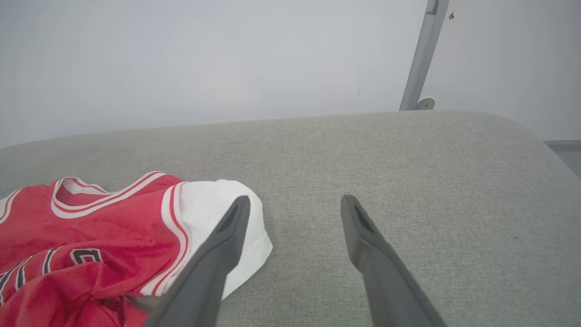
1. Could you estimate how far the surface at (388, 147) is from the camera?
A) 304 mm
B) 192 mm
A
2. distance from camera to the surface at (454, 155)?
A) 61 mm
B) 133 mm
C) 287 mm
C
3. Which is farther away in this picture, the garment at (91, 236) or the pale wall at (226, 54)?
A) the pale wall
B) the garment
A
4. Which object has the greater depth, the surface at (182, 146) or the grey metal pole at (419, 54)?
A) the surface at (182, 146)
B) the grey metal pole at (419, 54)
B
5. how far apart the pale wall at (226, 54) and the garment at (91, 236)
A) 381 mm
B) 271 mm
A
